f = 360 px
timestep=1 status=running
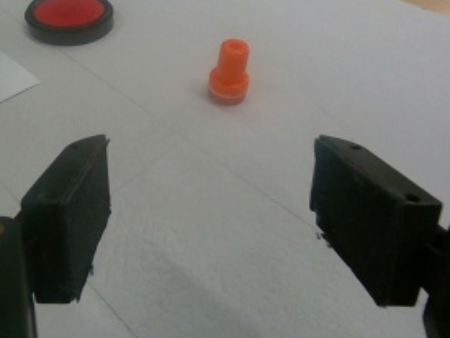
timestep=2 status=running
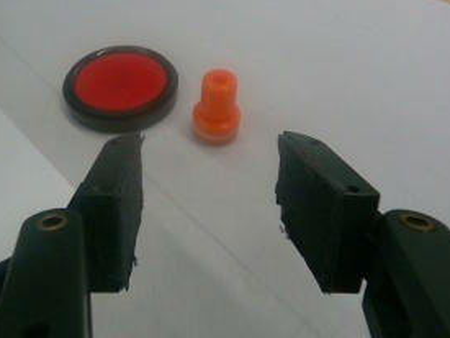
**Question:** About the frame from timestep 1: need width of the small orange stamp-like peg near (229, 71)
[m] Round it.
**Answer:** 0.02m.

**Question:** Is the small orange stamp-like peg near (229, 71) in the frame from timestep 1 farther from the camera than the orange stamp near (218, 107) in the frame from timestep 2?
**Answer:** Yes.

